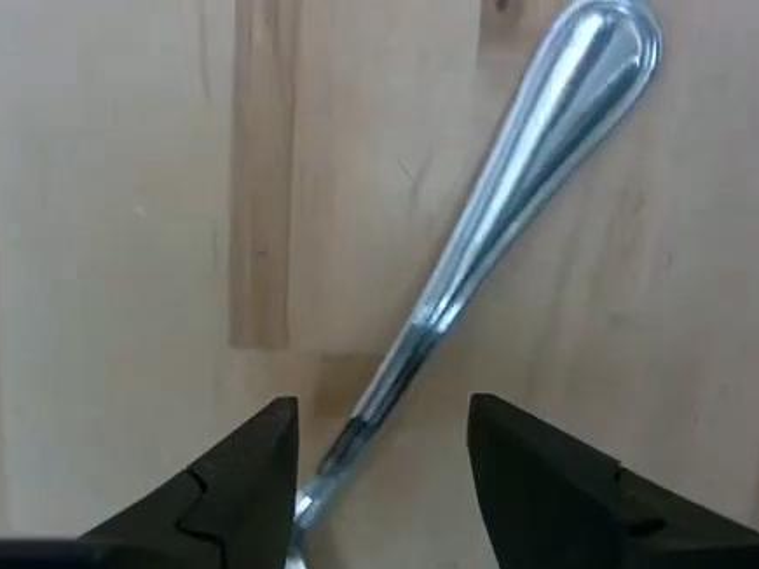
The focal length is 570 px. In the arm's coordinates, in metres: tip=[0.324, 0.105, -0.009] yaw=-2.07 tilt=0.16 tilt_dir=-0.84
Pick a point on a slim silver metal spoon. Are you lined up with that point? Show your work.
Slim silver metal spoon: at (501, 208)
Going straight down, the gripper lands at: (380, 406)
Gap right in the picture ≈ 0.023 m
Gap up in the picture ≈ 0.040 m
Picture right, in the arm's axes = (cos(yaw), sin(yaw)) = (cos(-2.07), sin(-2.07)) = (-0.479, -0.878)
Picture up, in the arm's axes = (-sin(yaw), cos(yaw)) = (0.878, -0.479)
Move = gap right × picture right + gap up × picture up = 0.023 × (-0.479, -0.878) + 0.040 × (0.878, -0.479) = (0.024, -0.039) m
New position = tip + move = (0.324, 0.105) + (0.024, -0.039) = (0.348, 0.066) m
Distance to move = √(0.024² + (-0.039)²) = 0.046 m
Lined up (within 0.02 m)? 0.046 ≥ 0.02, so no
